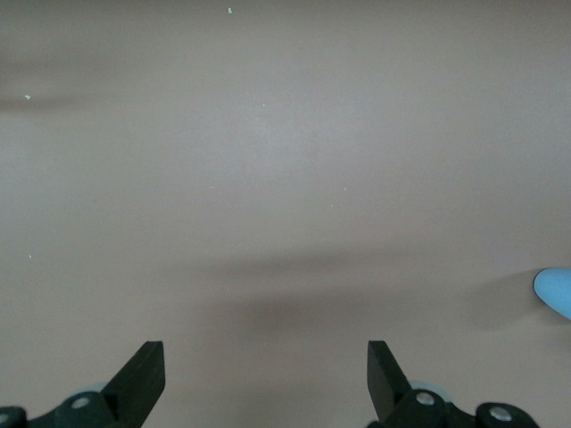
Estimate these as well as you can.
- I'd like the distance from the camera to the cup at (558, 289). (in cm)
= 48.1
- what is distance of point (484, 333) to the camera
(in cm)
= 54.6
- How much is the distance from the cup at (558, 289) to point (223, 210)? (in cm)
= 49.2
